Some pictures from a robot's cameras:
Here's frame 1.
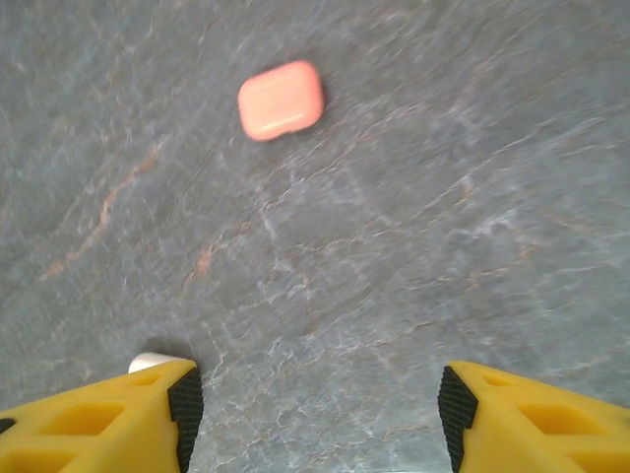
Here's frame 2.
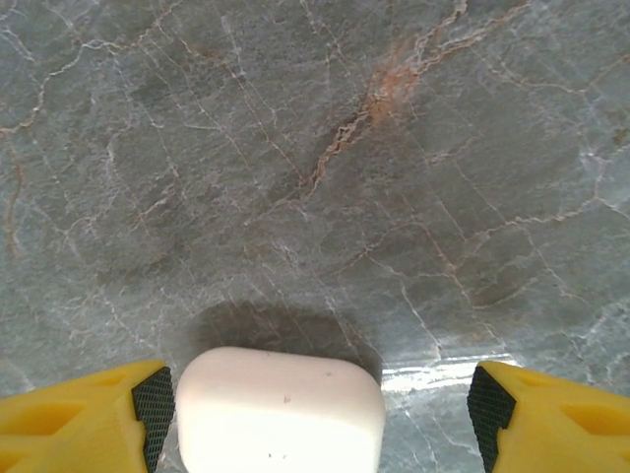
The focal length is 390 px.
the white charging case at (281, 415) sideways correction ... 10 millimetres to the left
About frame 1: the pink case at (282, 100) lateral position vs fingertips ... 25 millimetres to the left
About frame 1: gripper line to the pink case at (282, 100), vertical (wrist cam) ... 40 millimetres up
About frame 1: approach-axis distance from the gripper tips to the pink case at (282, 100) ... 201 millimetres
